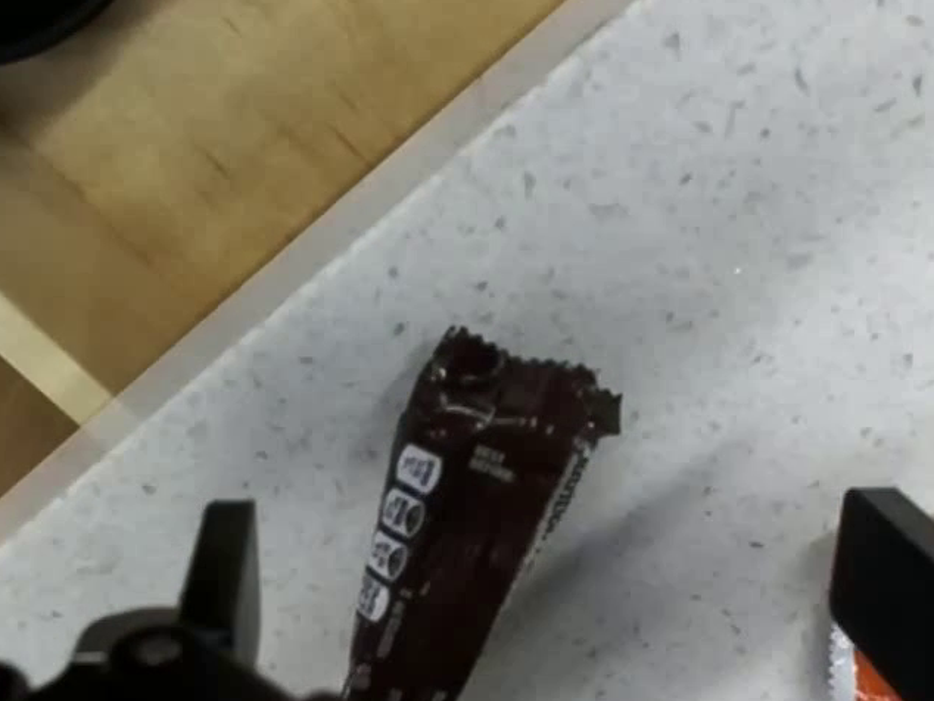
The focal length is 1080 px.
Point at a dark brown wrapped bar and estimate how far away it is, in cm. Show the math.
Pixel: (475, 516)
Endpoints: (383, 485), (525, 569)
Apparent size = sqrt((525 - 383)^2 + (569 - 485)^2) = 165 px
Actual size ≈ 2.9 cm
Distance from the camera = focal length * actual size / apparent size = 1080 * 2.9 / 165 = 19.0 cm
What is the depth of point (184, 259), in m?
0.35
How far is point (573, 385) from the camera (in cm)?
18.3
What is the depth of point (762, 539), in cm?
21.6
